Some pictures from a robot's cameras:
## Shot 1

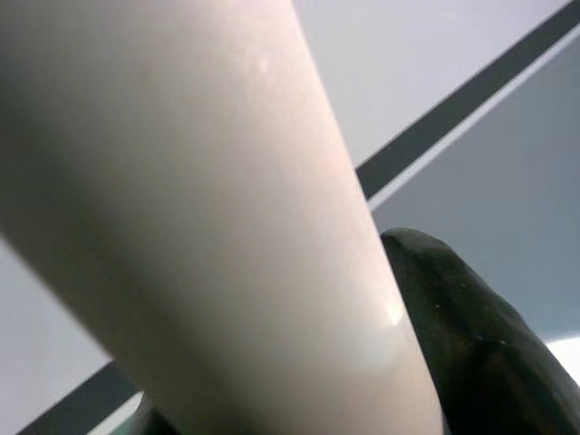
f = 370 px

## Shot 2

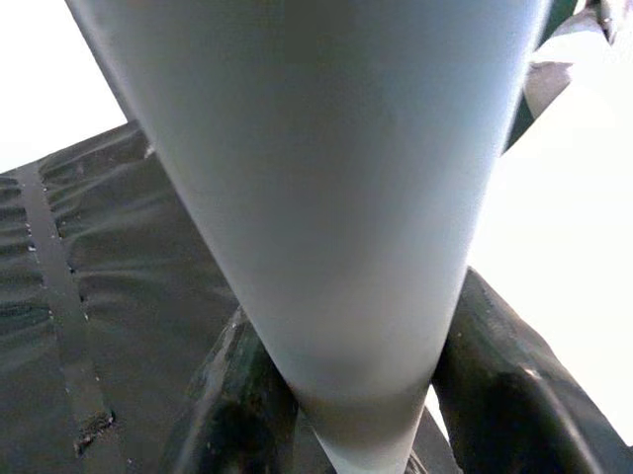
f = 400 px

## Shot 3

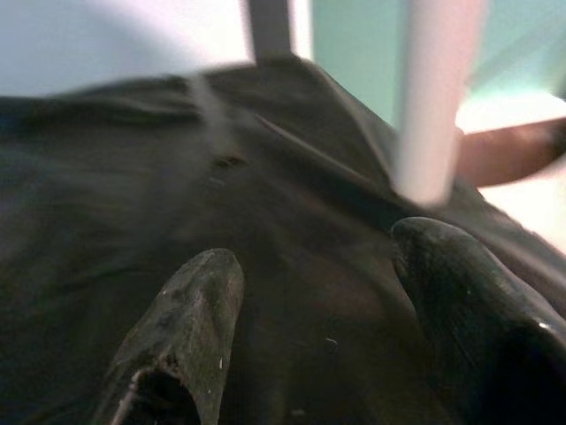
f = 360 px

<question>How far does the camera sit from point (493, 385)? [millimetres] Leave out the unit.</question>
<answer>61</answer>
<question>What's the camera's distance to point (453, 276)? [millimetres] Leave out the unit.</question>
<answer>71</answer>
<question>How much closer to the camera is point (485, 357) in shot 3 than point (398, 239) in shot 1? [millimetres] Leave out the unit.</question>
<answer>22</answer>
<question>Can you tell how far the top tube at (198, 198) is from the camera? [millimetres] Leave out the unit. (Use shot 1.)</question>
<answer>51</answer>
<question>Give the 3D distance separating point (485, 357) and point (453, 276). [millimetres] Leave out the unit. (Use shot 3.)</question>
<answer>15</answer>
